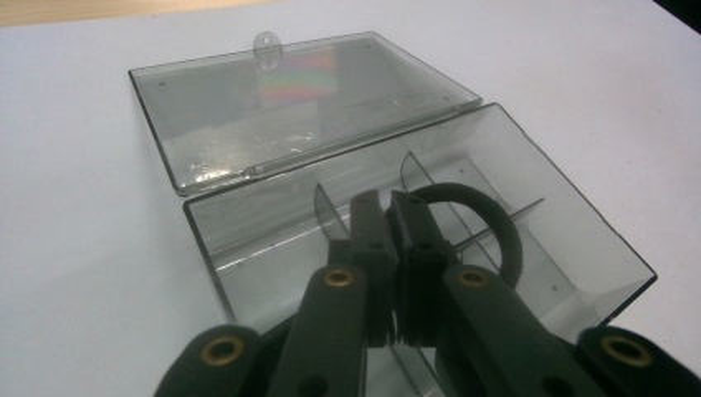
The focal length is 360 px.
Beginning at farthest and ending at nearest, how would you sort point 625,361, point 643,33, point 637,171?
point 643,33
point 637,171
point 625,361

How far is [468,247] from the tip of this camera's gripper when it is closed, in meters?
0.098

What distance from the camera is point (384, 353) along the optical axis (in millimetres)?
166

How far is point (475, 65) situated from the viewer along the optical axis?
30.9cm

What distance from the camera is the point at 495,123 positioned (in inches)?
8.60

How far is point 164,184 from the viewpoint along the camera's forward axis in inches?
7.31

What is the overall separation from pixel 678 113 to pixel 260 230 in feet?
1.358

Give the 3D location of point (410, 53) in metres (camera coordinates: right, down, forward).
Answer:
(0.049, -0.119, 0.295)

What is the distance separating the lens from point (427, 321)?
8.0 cm

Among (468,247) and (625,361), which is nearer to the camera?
(625,361)

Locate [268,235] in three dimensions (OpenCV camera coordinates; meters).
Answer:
(-0.041, 0.018, 0.179)

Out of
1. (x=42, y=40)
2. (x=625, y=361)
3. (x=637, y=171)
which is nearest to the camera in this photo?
(x=625, y=361)

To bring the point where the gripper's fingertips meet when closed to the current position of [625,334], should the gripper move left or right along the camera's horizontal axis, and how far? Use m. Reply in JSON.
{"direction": "right", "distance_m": 0.036}

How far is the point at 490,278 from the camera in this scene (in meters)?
0.071

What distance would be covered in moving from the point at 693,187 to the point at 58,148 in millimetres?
442

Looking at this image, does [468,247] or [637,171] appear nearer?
[468,247]

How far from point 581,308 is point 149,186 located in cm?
24.6

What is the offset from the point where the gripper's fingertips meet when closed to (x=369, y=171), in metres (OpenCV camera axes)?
(0.001, -0.023, 0.086)

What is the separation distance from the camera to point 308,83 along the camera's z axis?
0.247m

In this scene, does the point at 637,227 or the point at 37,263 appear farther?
the point at 637,227

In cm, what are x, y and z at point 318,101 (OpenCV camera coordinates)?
(-2.2, -6.5, 23.9)

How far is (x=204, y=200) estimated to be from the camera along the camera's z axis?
0.465ft

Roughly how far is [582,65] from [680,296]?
23.5 cm

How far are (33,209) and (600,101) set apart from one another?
1.377 ft

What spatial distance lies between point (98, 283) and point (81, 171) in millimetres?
63

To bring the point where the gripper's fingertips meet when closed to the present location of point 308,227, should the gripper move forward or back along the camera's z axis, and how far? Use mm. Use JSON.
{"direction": "forward", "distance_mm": 75}

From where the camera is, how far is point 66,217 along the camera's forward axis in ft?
0.546
